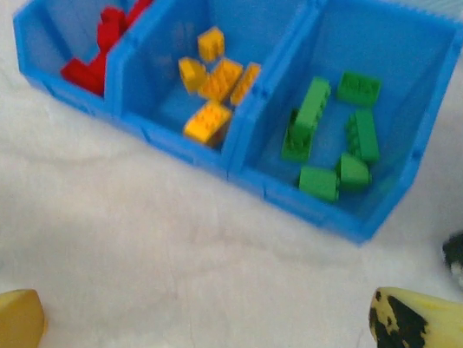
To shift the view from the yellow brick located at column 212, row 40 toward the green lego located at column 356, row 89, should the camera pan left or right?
right
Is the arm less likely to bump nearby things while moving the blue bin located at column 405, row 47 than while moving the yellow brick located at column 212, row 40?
no
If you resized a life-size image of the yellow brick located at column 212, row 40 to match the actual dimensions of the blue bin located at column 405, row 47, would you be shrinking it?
no
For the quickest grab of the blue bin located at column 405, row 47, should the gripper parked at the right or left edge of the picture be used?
right
